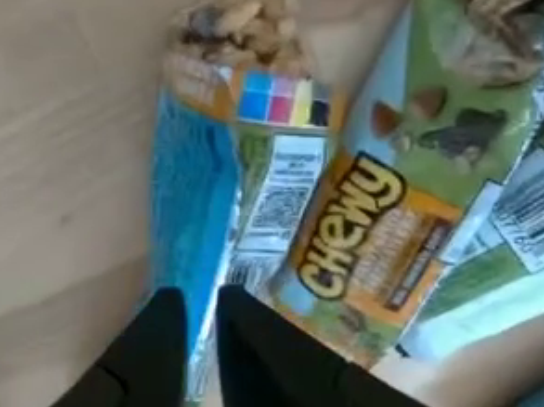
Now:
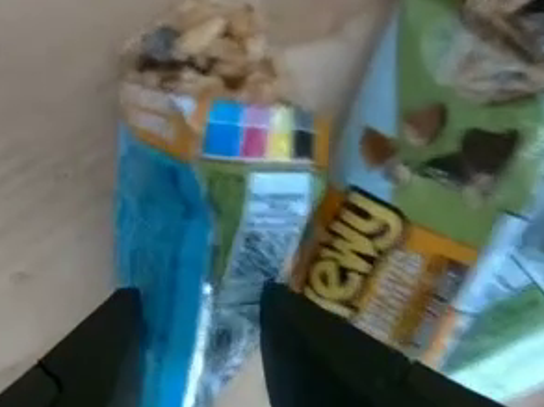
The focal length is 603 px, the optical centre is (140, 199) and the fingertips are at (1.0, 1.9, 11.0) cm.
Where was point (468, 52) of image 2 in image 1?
[469, 43]
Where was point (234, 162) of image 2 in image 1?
[262, 125]
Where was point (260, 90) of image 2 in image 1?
[287, 65]
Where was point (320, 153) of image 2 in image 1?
[334, 121]
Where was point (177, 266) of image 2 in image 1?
[206, 213]
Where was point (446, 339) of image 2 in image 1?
[430, 284]
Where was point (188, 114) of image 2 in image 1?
[227, 82]
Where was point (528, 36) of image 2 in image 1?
[519, 33]
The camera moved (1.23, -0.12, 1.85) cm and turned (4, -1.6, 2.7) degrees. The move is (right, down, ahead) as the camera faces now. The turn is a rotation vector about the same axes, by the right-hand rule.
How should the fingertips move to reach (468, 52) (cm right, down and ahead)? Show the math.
Same point in image 1: (469, 43)
Lens distortion: small, but the shift is too small to rely on once the turn is undone
Depth by eye: about 10.2 cm
Right of the camera = (x - centre x) * depth / focal length = (468 - 140) * 10.2 / 603 = 5.5 cm
Down from the camera = (y - centre y) * depth / focal length = (52 - 199) * 10.2 / 603 = -2.5 cm
From the fingertips = (right, down, depth) - fingertips = (5.5, -2.5, 10.2) - (1.0, 1.9, 11.0) = (4.5, -4.4, -0.8) cm
If I closed now, would that point be between the fingertips? no
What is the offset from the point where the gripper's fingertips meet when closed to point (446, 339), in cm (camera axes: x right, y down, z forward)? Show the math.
Same point in image 1: (430, 284)
Lens distortion: small
With the camera's turn undone = (430, 284) rotated by (-4, 1.6, -2.7) degrees = (459, 314)
Parallax in y = 314 - 339 = -25 px
Pixels from centre = 314 - 199 = 115 px
Depth = (focal length * move down - pixels from centre * move ahead) / parallax = (603 * (-0.12) - 115 * 1.85) / (-25) = (-72.36 - 212.75) / (-25) = -285.11 / (-25) = 11.4 cm
Right of the camera = (x - centre x) * depth / focal length = (446 - 140) * 11.4 / 603 = 5.8 cm
Down from the camera = (y - centre y) * depth / focal length = (339 - 199) * 11.4 / 603 = 2.6 cm
From the fingertips = (right, down, depth) - fingertips = (5.8, 2.6, 11.4) - (1.0, 1.9, 11.0) = (4.8, 0.7, 0.4) cm
If I closed now, would that point be between the fingertips? maybe
